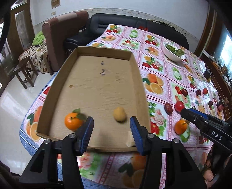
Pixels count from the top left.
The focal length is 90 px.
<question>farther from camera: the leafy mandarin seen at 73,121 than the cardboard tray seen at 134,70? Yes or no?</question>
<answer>No.</answer>
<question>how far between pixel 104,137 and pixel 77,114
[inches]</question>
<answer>2.6</answer>
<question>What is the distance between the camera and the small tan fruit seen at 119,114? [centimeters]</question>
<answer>16.5</answer>
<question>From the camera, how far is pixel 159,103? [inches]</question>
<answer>8.6</answer>
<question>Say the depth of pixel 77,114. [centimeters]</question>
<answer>14.7</answer>
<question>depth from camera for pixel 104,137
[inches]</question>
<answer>6.2</answer>
